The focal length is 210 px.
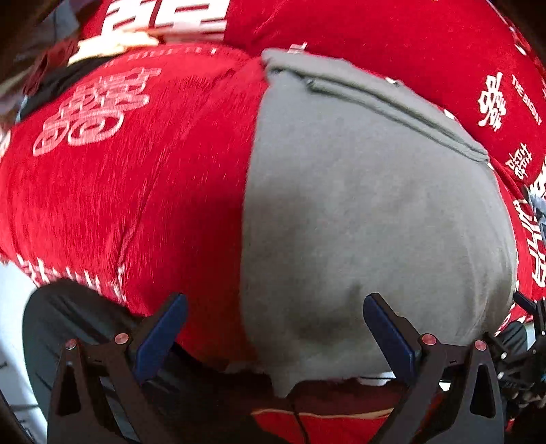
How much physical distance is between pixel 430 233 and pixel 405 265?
0.036 m

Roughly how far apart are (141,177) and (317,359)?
17.3 centimetres

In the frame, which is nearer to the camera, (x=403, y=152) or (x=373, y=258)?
(x=373, y=258)

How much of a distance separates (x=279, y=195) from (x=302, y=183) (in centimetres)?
1.7

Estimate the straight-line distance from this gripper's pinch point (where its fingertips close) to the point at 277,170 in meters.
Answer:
0.076

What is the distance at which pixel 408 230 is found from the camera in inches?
4.90

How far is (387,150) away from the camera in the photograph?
0.148 m

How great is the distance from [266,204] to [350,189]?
0.184ft

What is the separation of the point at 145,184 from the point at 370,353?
0.191 metres

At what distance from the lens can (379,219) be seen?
0.126 m

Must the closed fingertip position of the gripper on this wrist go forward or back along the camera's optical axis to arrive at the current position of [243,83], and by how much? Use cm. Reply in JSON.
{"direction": "forward", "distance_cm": 6.1}

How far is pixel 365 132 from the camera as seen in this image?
152mm

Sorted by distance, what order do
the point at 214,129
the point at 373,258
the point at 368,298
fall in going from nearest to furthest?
1. the point at 368,298
2. the point at 373,258
3. the point at 214,129

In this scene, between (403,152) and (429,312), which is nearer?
(429,312)

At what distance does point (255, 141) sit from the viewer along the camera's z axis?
0.453ft

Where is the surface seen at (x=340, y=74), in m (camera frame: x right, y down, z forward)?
(0.074, -0.177, 0.177)

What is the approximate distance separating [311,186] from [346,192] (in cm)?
2.4

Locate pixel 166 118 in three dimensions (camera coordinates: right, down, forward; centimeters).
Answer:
(-10.5, -11.2, 16.2)

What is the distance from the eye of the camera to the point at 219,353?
10.7 centimetres

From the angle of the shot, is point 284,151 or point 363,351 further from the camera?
point 284,151

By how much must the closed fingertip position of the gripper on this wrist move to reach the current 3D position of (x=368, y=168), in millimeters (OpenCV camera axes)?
(67, -82, 5)

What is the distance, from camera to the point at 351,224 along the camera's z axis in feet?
0.407

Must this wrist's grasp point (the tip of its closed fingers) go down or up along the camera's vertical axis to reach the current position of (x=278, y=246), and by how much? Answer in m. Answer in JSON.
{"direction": "up", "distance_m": 0.027}

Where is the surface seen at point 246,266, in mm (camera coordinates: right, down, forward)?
(-16, 19, 117)

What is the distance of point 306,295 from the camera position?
113 mm

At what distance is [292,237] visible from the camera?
12.0 cm

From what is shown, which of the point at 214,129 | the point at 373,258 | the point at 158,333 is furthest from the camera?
the point at 214,129
